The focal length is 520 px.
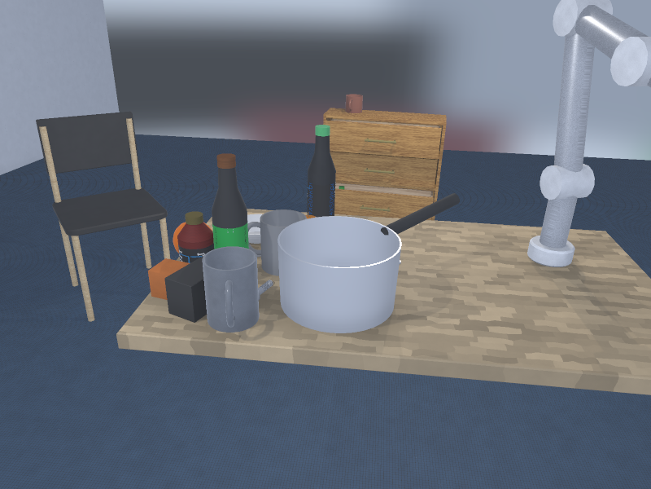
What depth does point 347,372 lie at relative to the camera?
2108 mm

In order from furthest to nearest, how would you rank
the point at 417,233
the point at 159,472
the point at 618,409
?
the point at 618,409 → the point at 159,472 → the point at 417,233

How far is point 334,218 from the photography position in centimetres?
92.8

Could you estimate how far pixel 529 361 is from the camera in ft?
2.458

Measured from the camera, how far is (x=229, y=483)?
1614 millimetres

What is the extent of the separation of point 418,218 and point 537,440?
1.283 meters

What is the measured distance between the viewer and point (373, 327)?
32.14 inches

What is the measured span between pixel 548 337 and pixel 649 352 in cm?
14.2

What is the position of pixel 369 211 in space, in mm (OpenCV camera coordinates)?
(222, -168, 2647)

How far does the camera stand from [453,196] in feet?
3.134

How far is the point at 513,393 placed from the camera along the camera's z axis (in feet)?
6.630

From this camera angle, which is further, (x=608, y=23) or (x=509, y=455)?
(x=509, y=455)

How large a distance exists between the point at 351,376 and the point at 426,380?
0.984 feet

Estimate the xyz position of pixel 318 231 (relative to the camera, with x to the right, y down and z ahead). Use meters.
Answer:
(-0.012, -0.023, 0.932)

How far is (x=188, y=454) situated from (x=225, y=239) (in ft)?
3.703

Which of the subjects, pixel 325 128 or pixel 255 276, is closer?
pixel 255 276

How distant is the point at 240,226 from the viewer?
87.6 centimetres
